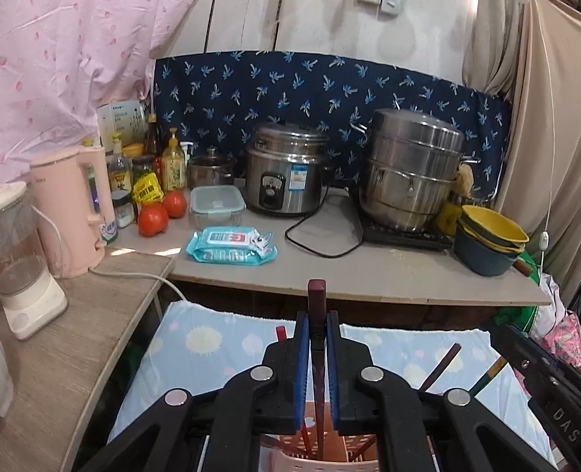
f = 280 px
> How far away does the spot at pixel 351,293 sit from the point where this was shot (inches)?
22.1 inches
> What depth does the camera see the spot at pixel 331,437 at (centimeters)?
22.7 centimeters
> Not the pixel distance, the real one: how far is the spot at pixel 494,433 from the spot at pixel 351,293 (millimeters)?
532 millimeters
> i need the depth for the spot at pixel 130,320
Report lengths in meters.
0.393 meters
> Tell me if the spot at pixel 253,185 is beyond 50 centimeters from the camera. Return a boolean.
True
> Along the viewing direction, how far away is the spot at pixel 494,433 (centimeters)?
4.1 centimeters
